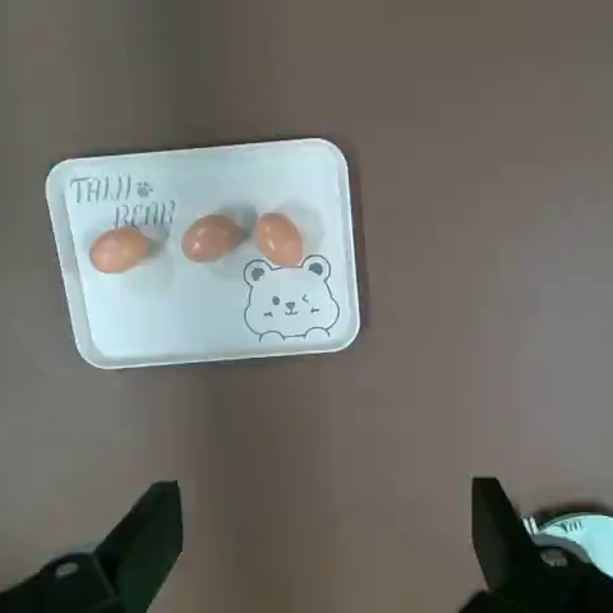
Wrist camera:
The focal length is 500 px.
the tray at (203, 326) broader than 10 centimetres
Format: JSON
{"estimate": true}
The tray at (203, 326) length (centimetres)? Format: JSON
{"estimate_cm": 31.3}
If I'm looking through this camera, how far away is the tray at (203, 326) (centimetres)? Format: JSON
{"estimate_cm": 53.4}
